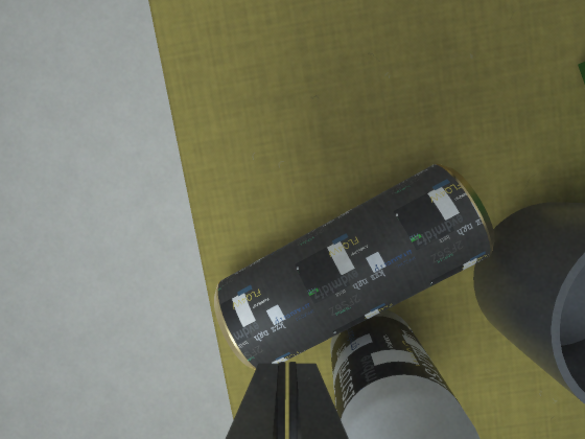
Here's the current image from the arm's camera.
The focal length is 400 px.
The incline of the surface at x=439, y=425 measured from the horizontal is 66°.
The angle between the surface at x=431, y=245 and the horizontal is 4°.
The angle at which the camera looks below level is 84°.
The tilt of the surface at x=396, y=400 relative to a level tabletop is 68°.
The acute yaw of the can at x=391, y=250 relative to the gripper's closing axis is 29°.
